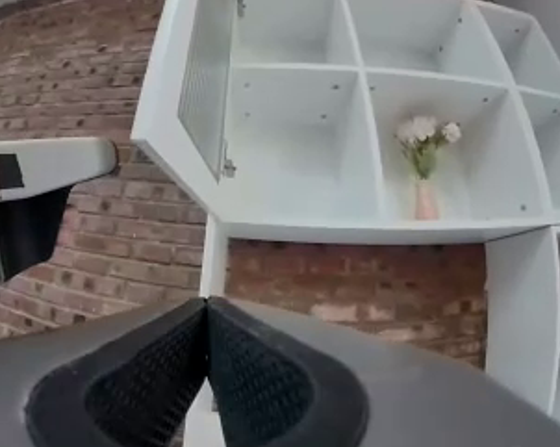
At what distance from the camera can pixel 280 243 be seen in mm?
774

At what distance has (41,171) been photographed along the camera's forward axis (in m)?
0.116

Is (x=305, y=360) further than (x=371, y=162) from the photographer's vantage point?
No

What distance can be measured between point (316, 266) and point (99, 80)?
39.09 inches

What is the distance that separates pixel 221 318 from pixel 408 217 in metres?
0.740

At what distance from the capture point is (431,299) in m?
0.786

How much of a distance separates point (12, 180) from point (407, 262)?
2.818 feet

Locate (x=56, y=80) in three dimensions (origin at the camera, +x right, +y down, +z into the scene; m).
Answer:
(-0.886, -0.551, 0.789)

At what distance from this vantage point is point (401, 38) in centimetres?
77.5

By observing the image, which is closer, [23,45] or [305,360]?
[305,360]

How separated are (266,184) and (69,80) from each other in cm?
89.9

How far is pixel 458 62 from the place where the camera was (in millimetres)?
734

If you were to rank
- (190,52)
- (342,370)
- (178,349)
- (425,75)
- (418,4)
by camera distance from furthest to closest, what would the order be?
1. (418,4)
2. (425,75)
3. (190,52)
4. (178,349)
5. (342,370)

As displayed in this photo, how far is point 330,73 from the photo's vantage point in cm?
53.1

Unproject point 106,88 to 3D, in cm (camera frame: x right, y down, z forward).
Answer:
(-62.1, -48.1, 80.3)

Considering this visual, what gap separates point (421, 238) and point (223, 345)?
621 mm

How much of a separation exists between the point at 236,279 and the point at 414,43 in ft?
3.013

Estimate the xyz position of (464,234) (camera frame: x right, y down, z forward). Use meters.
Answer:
(0.396, 0.037, 0.589)

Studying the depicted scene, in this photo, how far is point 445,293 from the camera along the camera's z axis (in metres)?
0.792

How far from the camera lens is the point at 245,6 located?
2.075 feet

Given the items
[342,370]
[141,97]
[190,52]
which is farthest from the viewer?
[190,52]

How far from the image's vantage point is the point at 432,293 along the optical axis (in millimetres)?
789

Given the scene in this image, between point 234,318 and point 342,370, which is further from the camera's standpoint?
point 234,318
